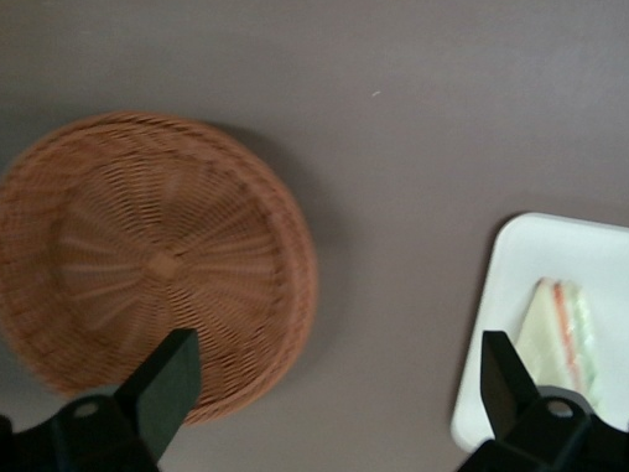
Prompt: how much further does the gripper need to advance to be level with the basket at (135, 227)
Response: 28.6cm

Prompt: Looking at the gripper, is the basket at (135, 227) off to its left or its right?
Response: Left

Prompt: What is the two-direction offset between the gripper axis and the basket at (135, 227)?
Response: 21.6cm left and 3.9cm down

